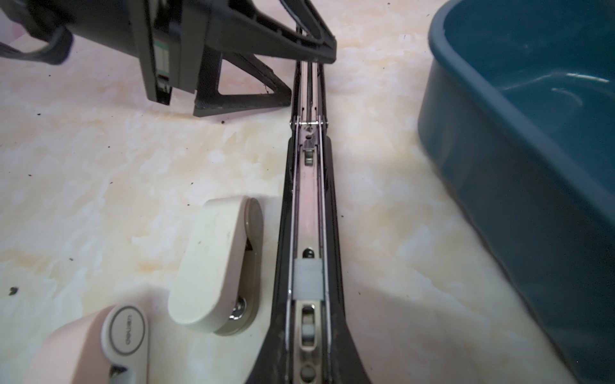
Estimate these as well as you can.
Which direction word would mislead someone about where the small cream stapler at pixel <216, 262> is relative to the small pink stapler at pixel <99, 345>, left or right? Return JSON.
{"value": "left"}
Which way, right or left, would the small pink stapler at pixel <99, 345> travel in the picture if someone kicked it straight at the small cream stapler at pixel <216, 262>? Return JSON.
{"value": "right"}
